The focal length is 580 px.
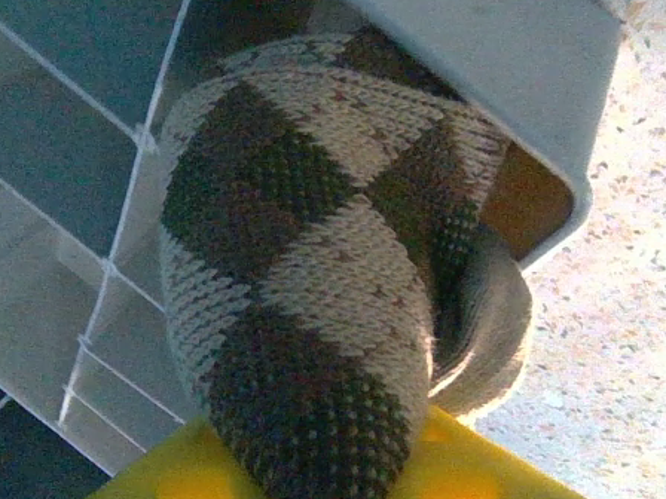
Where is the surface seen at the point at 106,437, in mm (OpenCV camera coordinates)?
(-117, 97, 300)

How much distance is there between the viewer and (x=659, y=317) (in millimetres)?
194

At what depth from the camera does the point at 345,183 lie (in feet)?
0.259

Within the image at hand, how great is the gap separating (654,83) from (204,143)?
4.98 inches

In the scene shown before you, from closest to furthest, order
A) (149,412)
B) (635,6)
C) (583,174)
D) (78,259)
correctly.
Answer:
(583,174), (635,6), (149,412), (78,259)

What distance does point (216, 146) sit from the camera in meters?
0.081

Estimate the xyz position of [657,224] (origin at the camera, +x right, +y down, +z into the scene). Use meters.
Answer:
(0.097, -0.007, 0.174)

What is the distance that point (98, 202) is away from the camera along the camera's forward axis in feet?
0.595

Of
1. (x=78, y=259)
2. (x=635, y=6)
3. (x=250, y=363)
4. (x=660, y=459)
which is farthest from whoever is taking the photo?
(x=78, y=259)

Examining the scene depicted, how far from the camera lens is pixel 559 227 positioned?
0.098m

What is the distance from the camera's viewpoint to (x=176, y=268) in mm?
79

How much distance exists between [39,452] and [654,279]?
62.2 centimetres

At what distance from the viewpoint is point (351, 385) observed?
0.224 feet

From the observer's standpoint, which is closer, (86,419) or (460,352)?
(460,352)

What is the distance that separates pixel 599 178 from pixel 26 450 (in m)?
0.628

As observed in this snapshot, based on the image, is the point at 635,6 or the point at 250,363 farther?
the point at 635,6

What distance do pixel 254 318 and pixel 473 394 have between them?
0.138 ft

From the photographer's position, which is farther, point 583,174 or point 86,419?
point 86,419

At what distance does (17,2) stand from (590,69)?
0.440 feet

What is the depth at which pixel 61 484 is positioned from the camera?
606 mm

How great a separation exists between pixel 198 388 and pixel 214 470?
0.010m

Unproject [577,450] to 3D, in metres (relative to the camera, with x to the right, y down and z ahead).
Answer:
(0.105, 0.087, 0.254)

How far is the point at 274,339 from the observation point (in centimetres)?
7.0
